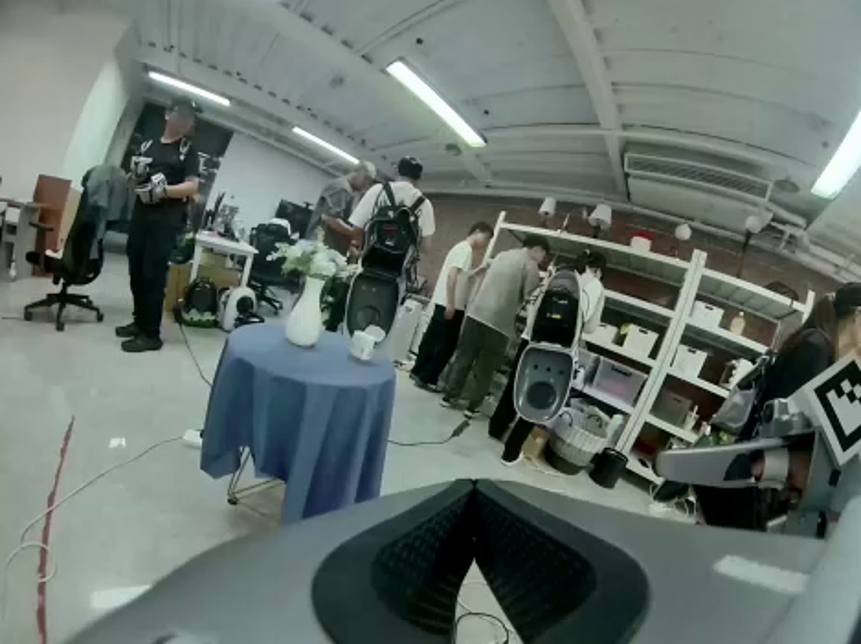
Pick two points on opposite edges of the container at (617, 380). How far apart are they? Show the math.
Actual span ≈ 39.5 cm
Edge pixels: (595, 372), (640, 390)
Span in pixels = sqrt((640 - 595)^2 + (390 - 372)^2) = 48 px
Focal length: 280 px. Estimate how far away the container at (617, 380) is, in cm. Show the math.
Distance from the camera = focal length * actual span / span in pixels = 280 * 39.5 / 48 = 230.4 cm
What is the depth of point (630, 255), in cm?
216.9
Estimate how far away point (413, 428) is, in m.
1.86
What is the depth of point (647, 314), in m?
2.22
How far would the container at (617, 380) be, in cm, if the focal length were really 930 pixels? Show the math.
Distance from the camera = focal length * actual span / span in pixels = 930 * 39.5 / 48 = 765.3 cm
